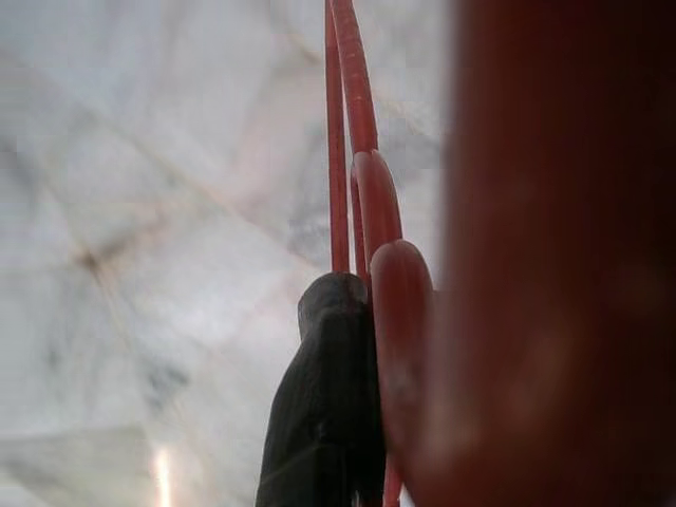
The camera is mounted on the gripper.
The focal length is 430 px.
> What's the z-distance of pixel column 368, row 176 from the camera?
11.1 centimeters.
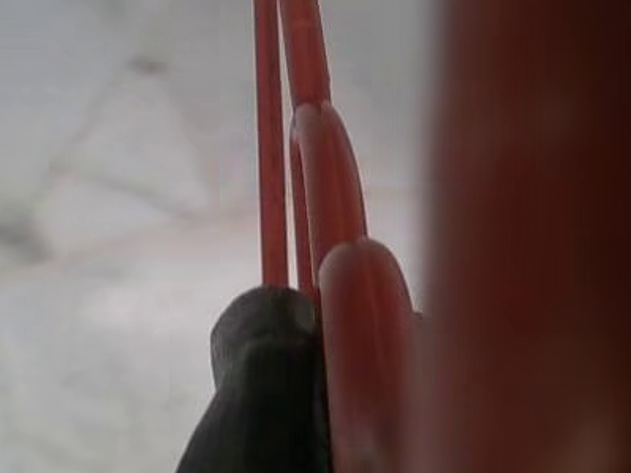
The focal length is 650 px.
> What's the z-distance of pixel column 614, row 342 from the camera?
9.0 centimeters.
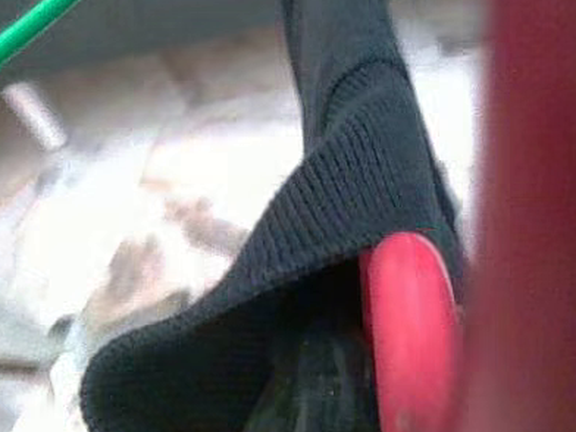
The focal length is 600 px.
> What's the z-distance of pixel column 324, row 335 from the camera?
7.2 centimeters.
